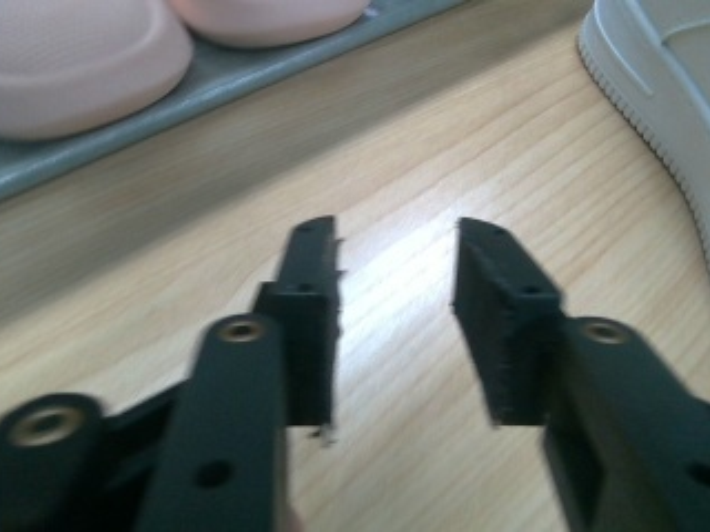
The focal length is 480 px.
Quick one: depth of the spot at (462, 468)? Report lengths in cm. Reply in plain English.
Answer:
14.0 centimeters, roughly.
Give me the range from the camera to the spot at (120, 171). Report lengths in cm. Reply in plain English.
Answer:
Approximately 17.7 centimeters.
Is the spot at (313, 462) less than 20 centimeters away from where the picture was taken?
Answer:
yes
